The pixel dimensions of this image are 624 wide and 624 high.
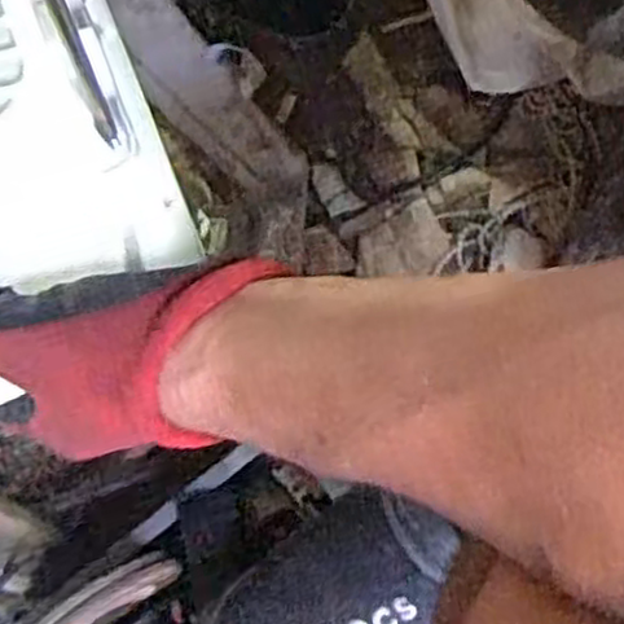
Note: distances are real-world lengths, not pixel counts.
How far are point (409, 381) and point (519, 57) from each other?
55.9 cm

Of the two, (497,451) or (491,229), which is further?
(491,229)

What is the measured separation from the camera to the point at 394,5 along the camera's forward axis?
0.796m

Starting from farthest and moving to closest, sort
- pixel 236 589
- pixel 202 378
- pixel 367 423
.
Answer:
pixel 236 589 > pixel 202 378 > pixel 367 423

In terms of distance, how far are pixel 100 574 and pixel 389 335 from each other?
0.408 m

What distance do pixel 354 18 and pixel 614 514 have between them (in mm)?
683

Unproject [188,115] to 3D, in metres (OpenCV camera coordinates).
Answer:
(-0.081, -0.131, 0.622)

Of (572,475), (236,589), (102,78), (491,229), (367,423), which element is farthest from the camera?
(491,229)

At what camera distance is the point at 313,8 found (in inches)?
31.58

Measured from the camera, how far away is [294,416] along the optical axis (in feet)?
0.865

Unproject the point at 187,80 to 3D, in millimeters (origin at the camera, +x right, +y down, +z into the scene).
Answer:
(-76, -144, 578)

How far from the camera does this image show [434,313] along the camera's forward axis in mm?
244

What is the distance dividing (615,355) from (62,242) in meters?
0.240

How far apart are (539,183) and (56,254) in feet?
1.556

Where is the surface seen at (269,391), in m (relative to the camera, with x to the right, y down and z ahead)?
(-0.012, 0.023, 0.271)

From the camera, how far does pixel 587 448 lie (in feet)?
0.625

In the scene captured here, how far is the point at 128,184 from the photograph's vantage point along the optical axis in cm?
37.7

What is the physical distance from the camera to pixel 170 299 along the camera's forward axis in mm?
308

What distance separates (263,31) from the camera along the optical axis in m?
0.803

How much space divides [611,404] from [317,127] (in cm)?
62.6

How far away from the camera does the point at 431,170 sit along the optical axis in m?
0.763

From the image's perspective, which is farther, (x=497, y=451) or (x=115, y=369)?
(x=115, y=369)

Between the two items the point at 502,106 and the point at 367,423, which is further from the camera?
the point at 502,106
